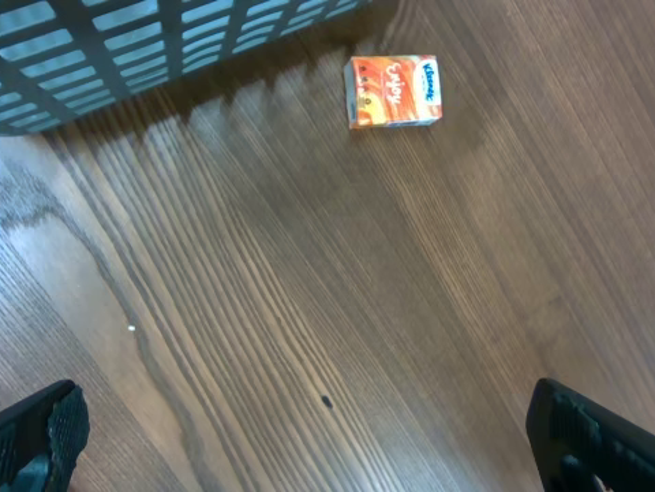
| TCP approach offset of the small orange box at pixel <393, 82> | 29.7 centimetres |
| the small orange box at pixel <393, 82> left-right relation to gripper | right |
